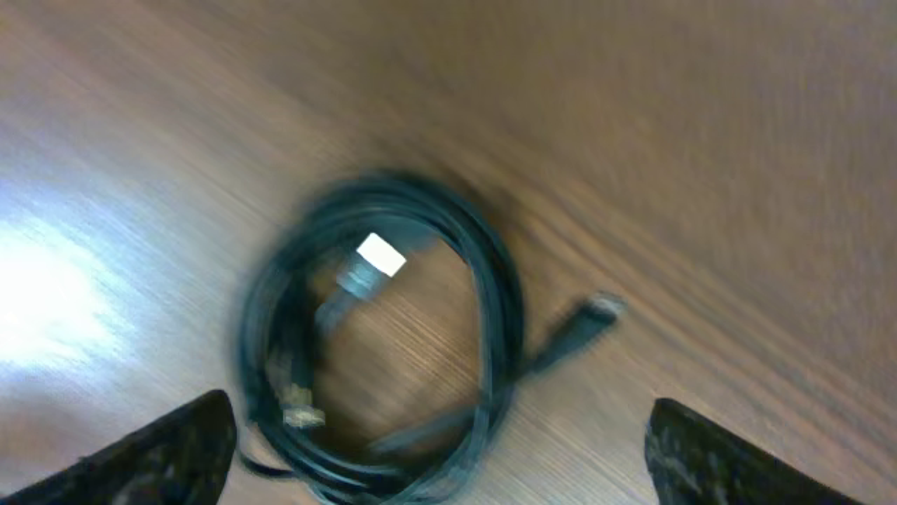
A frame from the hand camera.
Side of the small plug at (x=608, y=303) with respect to the end effector: left or right?
Answer:
Right.
If the gripper moves 52 mm in the direction it points, is it still short of the small plug at (x=608, y=303), or not? (yes/no)
Answer:
Yes.
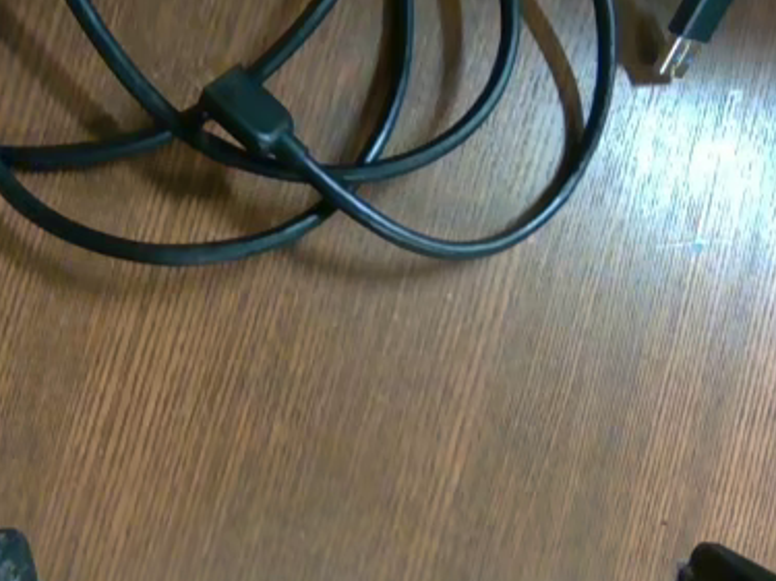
Side of the small USB plug at (x=704, y=11) with respect to the end effector: left or right?
Answer:
Right.
If the gripper moves 400 mm in the direction it points, is it still short of the small USB plug at (x=704, y=11), or not? (yes/no)
Answer:
No.
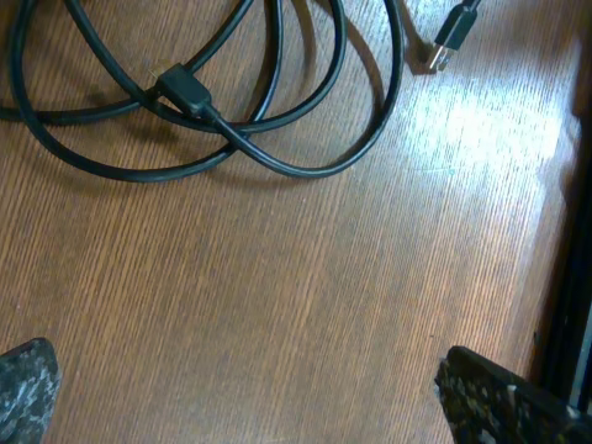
Side of the small USB plug at (x=438, y=54) with respect to the end effector: left or right?
Answer:
Right.
If the gripper moves 300 mm in the direction it points, is it still short of the small USB plug at (x=438, y=54), or not? (yes/no)
Answer:
No.
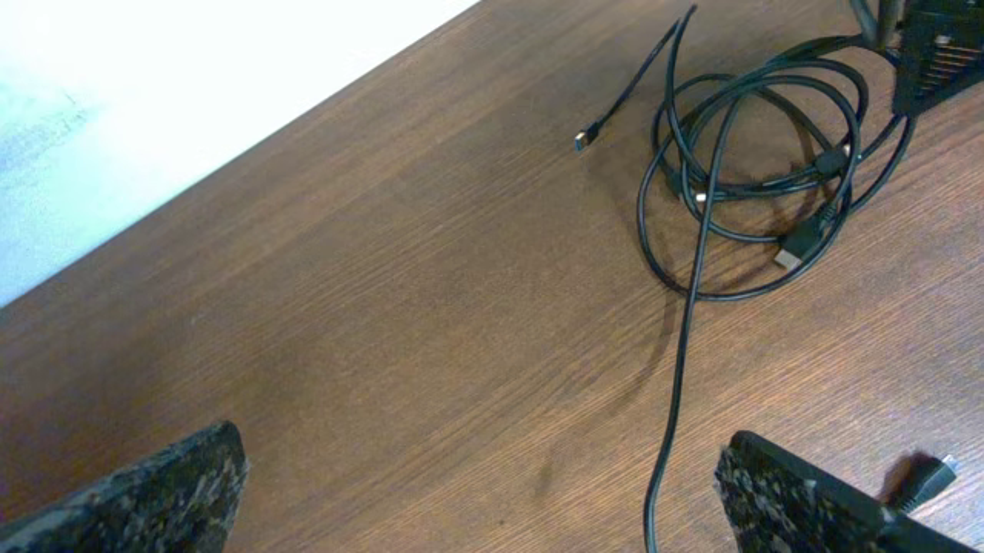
Side of the small plug at (x=797, y=245) with respect to the end effector: left or right?
Answer:
Right.
